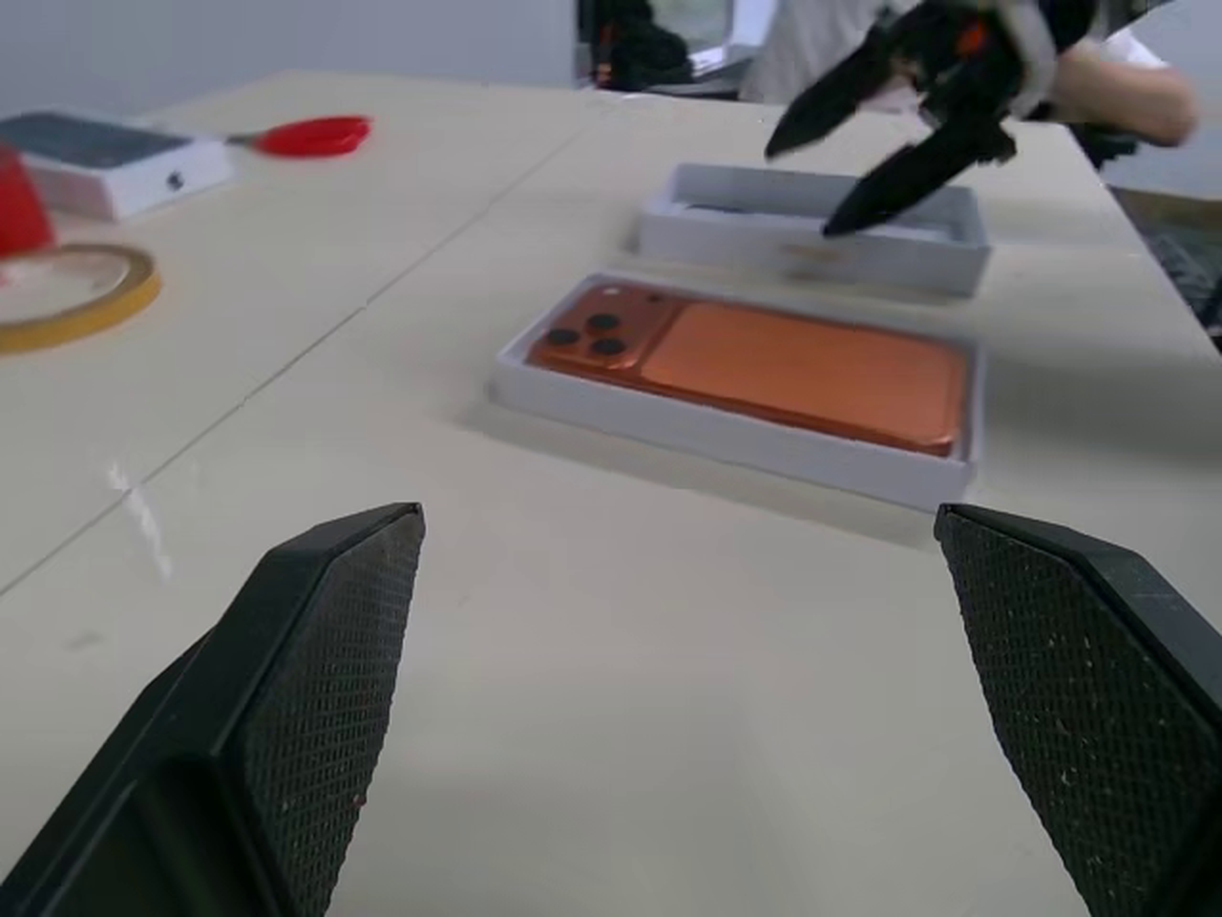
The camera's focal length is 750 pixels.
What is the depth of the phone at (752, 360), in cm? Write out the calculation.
Real size: about 16.1 cm
Endpoints: (554, 321), (962, 403)
Apparent size = sqrt((962 - 554)^2 + (403 - 321)^2) = 416 px
Depth = focal length * real size / apparent size = 750 * 16.1 / 416 = 29.0 cm
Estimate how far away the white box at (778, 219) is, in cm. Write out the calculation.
Real size: about 18.6 cm
Endpoints: (648, 205), (989, 244)
Apparent size = sqrt((989 - 648)^2 + (244 - 205)^2) = 343 px
Depth = focal length * real size / apparent size = 750 * 18.6 / 343 = 40.7 cm
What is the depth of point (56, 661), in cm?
20.3
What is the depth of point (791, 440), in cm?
25.5
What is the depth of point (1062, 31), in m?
0.300
